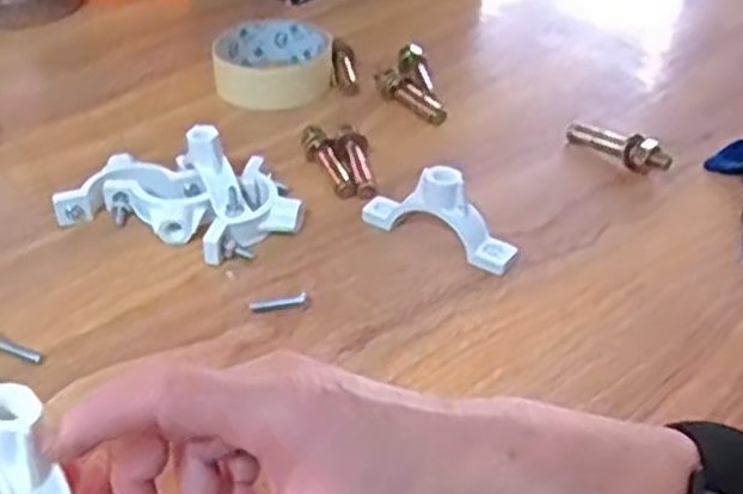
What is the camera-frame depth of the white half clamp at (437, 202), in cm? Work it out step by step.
Opposite edges: (373, 197), (517, 254)
Actual size across the line of sight ≈ 8.3 cm
Size in pixels = √((517 - 373)² + (254 - 197)²) = 155 px
Focal length ≈ 820 px
Depth = focal length × actual size / size in pixels = 820 × 8.3 / 155 = 43.9 cm
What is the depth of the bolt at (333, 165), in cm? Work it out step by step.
Opposite edges: (304, 128), (356, 191)
Actual size across the line of sight ≈ 5.1 cm
Size in pixels = √((356 - 304)² + (191 - 128)²) = 82 px
Depth = focal length × actual size / size in pixels = 820 × 5.1 / 82 = 51.0 cm
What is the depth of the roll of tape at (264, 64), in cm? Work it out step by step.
Opposite edges: (212, 64), (332, 64)
Actual size across the line of sight ≈ 8.8 cm
Size in pixels = 332 - 212 = 120 px
Depth = focal length × actual size / size in pixels = 820 × 8.8 / 120 = 60.1 cm
